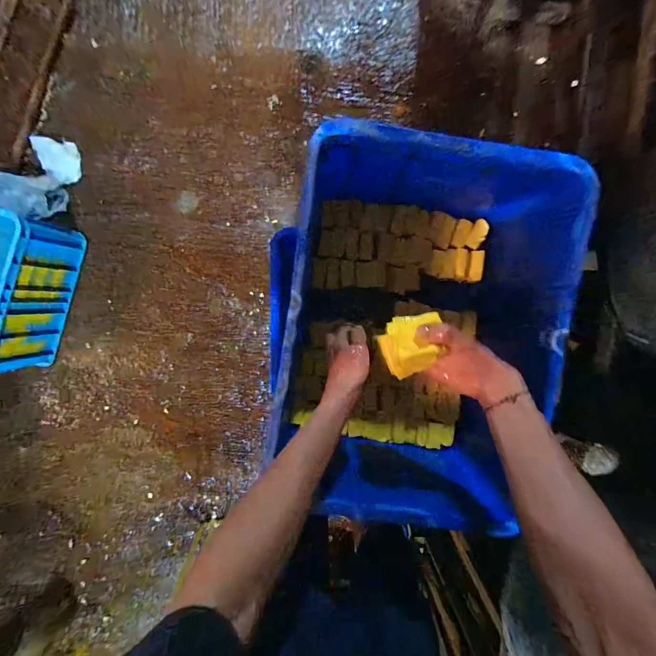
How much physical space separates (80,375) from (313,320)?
38.98 inches

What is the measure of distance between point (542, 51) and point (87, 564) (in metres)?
2.31

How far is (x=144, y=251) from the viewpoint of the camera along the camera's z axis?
3.806 feet

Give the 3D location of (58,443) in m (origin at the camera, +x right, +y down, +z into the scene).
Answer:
(-0.956, 0.408, 1.205)

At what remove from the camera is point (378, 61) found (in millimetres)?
1111

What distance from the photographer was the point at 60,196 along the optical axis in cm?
114.5

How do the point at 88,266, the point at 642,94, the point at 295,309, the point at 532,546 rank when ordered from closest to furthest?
the point at 532,546, the point at 295,309, the point at 642,94, the point at 88,266

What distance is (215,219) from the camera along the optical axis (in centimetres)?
116.1

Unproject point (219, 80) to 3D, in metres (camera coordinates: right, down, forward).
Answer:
(-0.352, -0.803, 1.103)

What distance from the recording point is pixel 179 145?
113.0cm

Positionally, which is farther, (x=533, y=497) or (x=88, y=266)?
(x=88, y=266)

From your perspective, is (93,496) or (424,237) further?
(93,496)

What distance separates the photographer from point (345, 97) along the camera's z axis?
1.13 m

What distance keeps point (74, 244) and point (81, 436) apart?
67.6cm

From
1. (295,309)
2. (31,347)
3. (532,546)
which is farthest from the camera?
(31,347)

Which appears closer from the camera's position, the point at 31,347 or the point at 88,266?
the point at 31,347

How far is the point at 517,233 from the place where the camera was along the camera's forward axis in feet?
1.75

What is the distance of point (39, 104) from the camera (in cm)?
107.9

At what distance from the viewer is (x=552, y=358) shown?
0.42m

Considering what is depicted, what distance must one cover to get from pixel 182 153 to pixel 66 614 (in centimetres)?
170.3

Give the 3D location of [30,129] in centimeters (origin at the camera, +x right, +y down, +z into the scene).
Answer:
(-95.1, -63.5, 108.8)

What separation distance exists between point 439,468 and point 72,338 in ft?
3.96

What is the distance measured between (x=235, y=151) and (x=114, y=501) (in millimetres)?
1292
